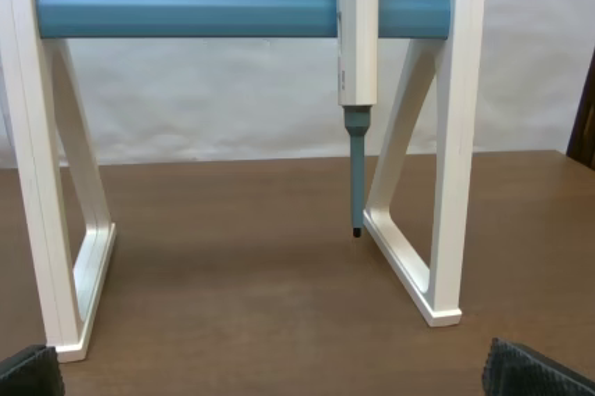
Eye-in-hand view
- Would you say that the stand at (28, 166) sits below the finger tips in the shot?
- No.
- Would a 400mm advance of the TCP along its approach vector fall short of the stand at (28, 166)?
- No.
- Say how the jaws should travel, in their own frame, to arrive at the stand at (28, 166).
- 152mm left, 30mm down and 180mm forward.
